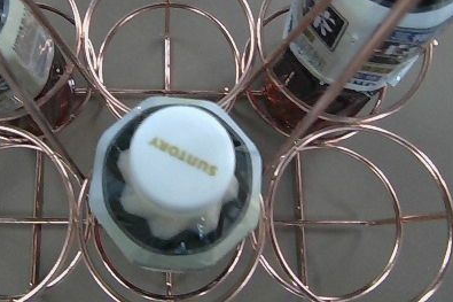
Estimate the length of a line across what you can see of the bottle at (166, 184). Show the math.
Actual size ≈ 5.7 cm
Endpoints: (91, 182), (259, 187)
Size in the image = √((259 - 91)² + (187 - 182)²) = 168 px
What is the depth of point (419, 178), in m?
0.361
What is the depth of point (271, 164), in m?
0.350
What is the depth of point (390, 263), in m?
0.346
